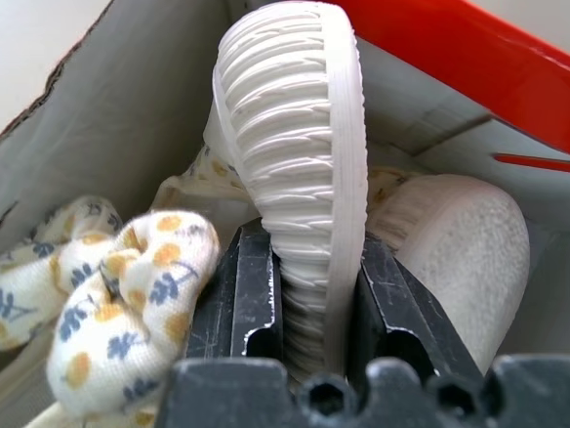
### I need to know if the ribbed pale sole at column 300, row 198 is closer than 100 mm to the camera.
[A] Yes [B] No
[A]

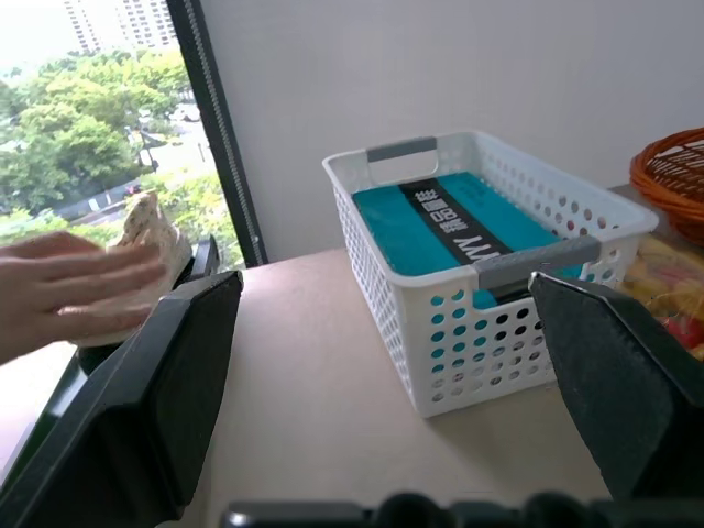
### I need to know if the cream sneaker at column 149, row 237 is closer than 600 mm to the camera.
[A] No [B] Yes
[B]

